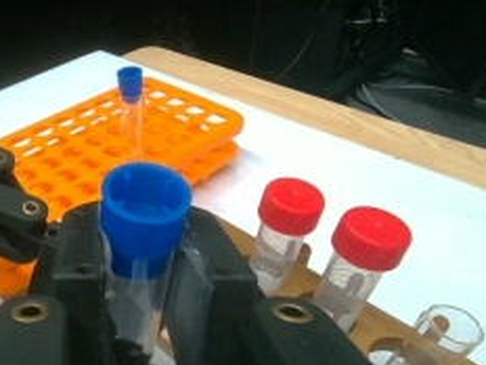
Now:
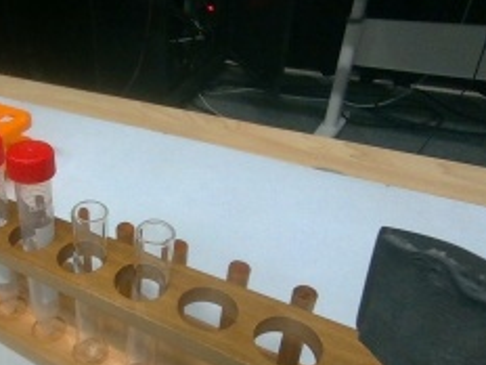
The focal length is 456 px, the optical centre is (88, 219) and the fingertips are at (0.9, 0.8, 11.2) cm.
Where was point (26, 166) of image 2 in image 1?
[377, 250]
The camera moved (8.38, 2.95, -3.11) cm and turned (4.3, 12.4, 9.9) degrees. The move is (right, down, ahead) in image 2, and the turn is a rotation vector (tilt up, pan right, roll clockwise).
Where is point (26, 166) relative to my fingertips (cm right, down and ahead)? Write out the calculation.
In image 1: (377, 250)
Lens distortion: small
Without the rotation = (377, 250) rotated by (-4.3, -12.4, -9.9) degrees = (258, 242)
Disparity in x = 258 - 26 = 232 px
Pixels from centre = 258 - 88 = 170 px
Depth = (focal length * move right - pixels from centre * move ahead) / disparity = (456 * 8.38 - 170 * (-3.11)) / 232 = (3821.28 - (-528.7)) / 232 = 4349.98 / 232 = 18.7 cm
Right of the camera = (x - centre x) * depth / focal length = (26 - 88) * 18.7 / 456 = -2.5 cm
Down from the camera = (y - centre y) * depth / focal length = (166 - 219) * 18.7 / 456 = -2.2 cm
Offset = (right, down, depth) - fingertips = (-2.5, -2.2, 18.7) - (0.9, 0.8, 11.2) = (-3.4, -3.0, 7.5) cm
If I closed now, would that point be between the fingertips? no
